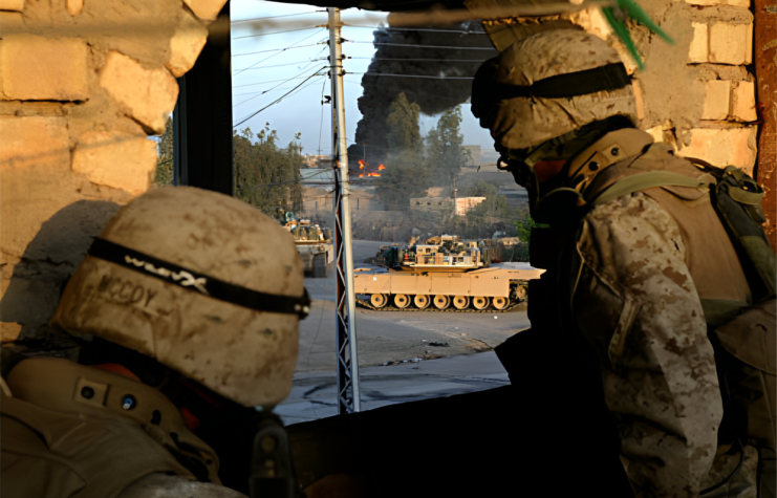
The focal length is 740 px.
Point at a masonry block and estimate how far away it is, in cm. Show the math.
Position in the image: (116, 160)
Edges: (73, 152), (154, 168)
Size in the image = √((154 − 73)² + (168 − 152)²) = 83 px
Real size ≈ 18.0 cm
Distance from the camera = focal length × real size ÷ size in the image = 740 × 18.0 ÷ 83 = 160.5 cm
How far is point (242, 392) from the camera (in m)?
1.46
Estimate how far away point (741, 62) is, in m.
1.90
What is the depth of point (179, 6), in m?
1.65
